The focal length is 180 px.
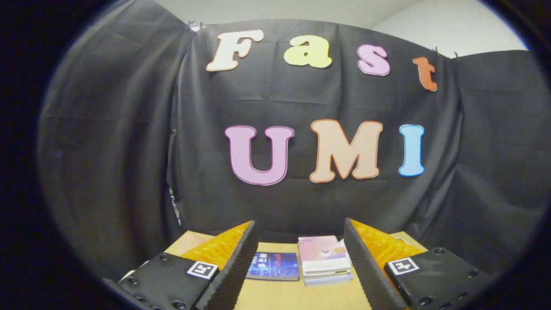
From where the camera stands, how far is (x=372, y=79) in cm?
73.9

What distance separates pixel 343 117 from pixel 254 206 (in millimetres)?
634

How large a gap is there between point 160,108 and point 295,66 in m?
0.69

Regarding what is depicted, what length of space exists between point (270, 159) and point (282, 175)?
94 millimetres

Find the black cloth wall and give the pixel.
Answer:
[113,170]

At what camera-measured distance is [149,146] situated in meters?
0.69

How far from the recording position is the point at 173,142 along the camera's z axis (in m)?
0.81

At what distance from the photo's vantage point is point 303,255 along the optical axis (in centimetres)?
51.1

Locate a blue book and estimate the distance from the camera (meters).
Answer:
[274,266], 0.513 meters

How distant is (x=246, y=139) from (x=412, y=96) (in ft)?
3.03

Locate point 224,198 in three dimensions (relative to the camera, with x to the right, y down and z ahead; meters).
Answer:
(-0.252, 0.237, 0.827)

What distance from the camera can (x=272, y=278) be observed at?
0.45 metres

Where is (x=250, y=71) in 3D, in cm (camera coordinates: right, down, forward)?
(-13.4, -46.4, 78.4)

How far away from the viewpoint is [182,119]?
0.80 meters

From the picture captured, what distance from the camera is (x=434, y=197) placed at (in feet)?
2.35

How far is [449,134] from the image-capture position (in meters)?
0.68
